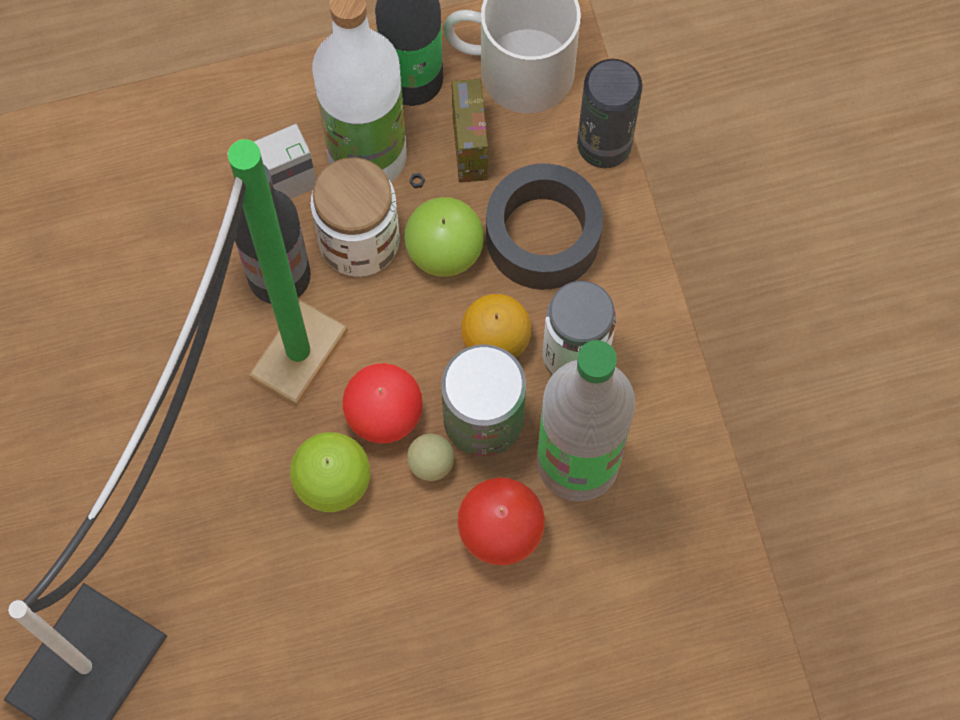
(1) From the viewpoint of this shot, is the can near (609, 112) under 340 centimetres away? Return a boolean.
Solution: True
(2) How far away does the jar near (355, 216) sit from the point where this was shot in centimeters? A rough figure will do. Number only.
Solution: 175
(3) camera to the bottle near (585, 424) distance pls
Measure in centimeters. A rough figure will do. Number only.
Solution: 159
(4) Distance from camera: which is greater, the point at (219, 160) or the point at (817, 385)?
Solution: point at (817, 385)
